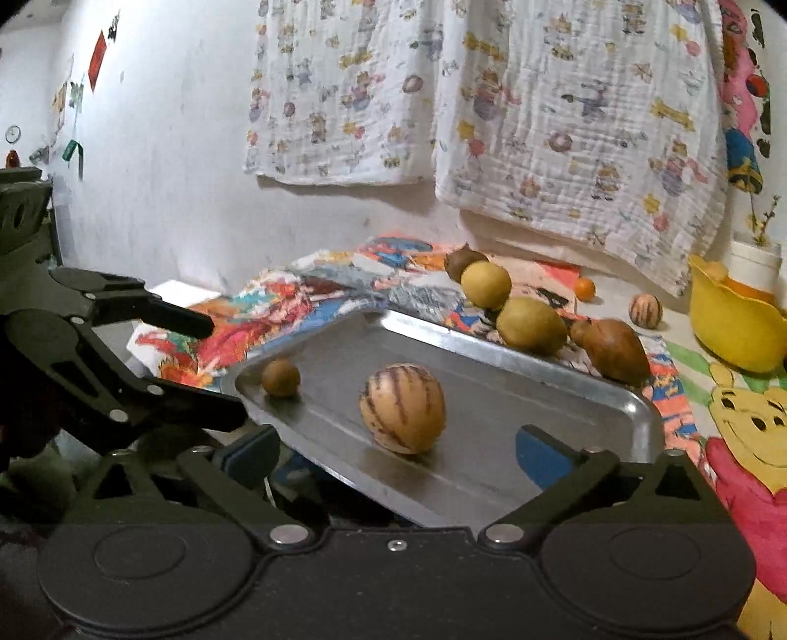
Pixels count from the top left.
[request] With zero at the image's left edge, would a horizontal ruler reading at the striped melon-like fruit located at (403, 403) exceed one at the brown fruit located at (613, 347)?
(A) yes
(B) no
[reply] B
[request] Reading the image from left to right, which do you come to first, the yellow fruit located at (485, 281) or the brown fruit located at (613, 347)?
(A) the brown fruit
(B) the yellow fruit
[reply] B
